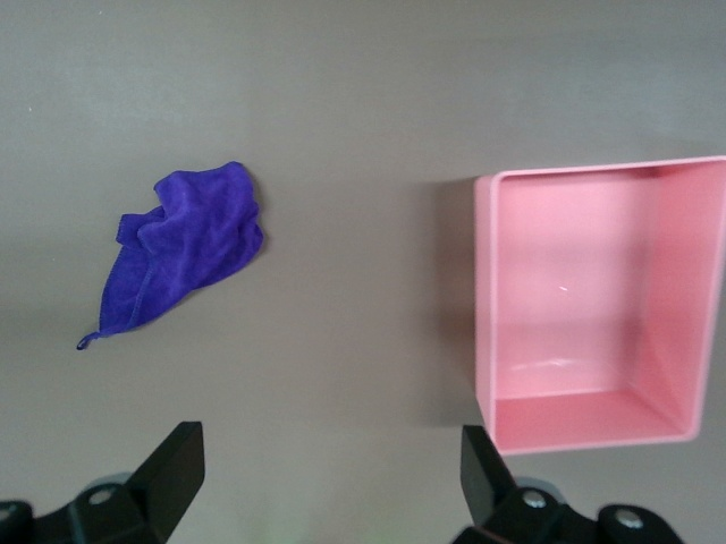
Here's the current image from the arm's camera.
if the hand moves 16 cm straight ahead, does it still fall short of the empty pink bin at (488,306)
True or false? Answer: True.
what's the side-to-side gap from the fingers to the empty pink bin at (488,306) Answer: Approximately 14.9 cm right.
